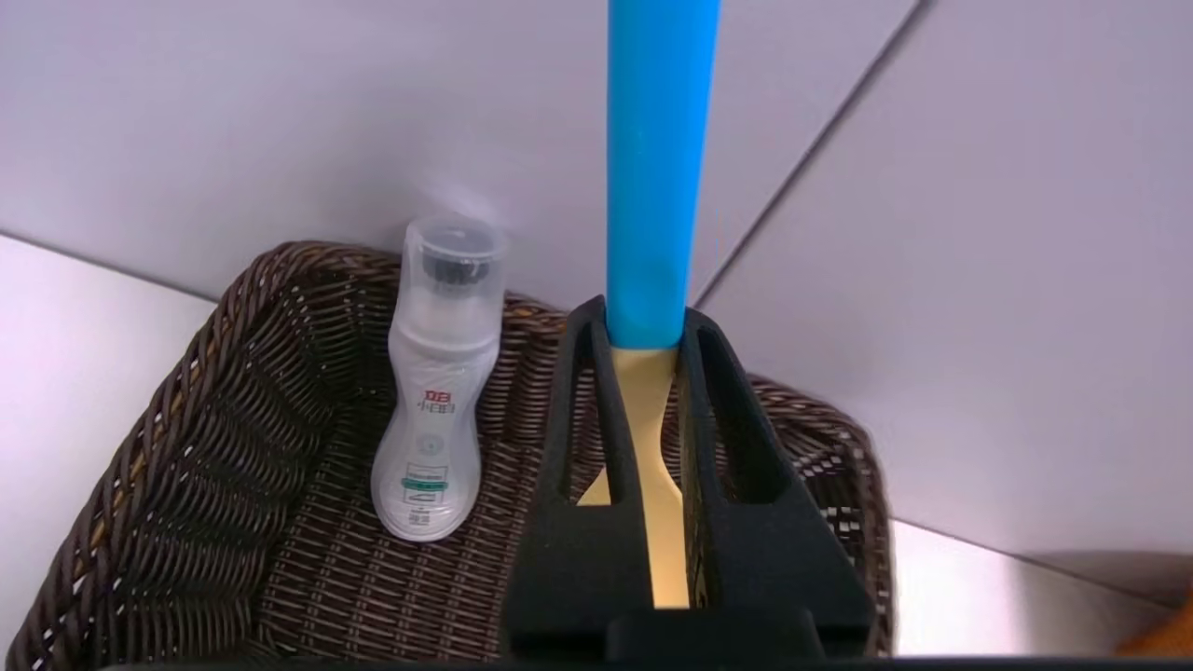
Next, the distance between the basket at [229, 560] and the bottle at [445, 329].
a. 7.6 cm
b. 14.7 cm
b
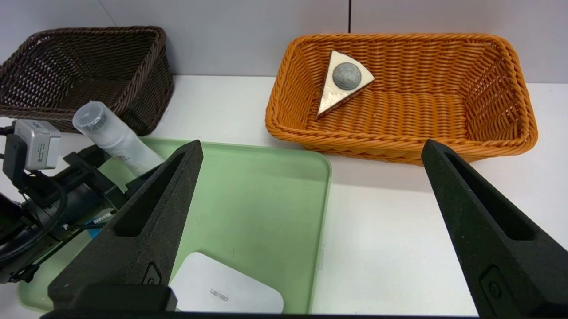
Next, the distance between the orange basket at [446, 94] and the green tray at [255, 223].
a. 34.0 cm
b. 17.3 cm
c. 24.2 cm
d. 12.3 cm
a
